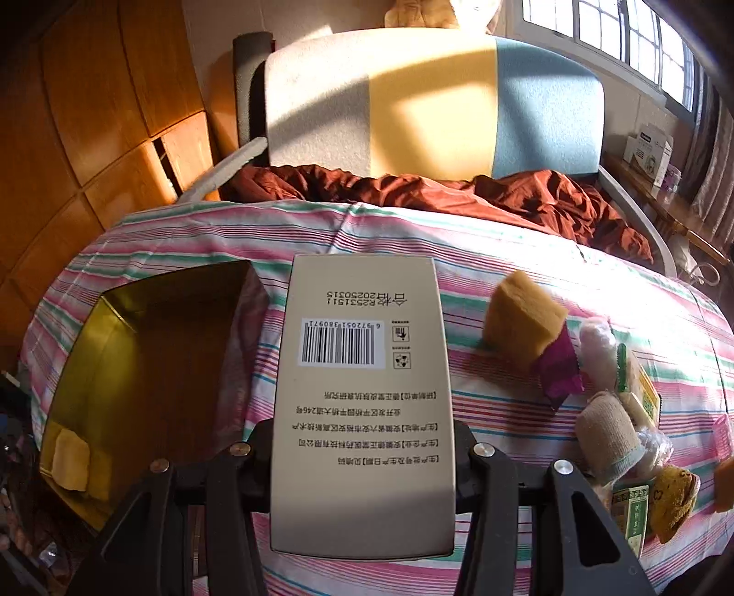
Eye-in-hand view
Prompt: How far does the open gold tin seen at (138, 366) lie from the point of view of this shot (millimeters)? Roughly is fine.
Response: 255 mm

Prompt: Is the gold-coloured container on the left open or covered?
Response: Open at the top

Prompt: Say which is nearer to the lens: the striped cloth seen at (504, 247) or the point at (551, 133).
Response: the striped cloth seen at (504, 247)

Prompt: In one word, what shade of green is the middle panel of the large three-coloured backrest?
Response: Yellow

Prompt: Looking at this photo, what's the depth of the sponge block seen at (522, 317) (millimeters)? Roughly is fine.
Response: 181 mm

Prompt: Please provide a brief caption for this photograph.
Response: Gripper holding a box above a striped cloth

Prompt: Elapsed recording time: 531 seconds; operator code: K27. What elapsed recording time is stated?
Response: 531 seconds

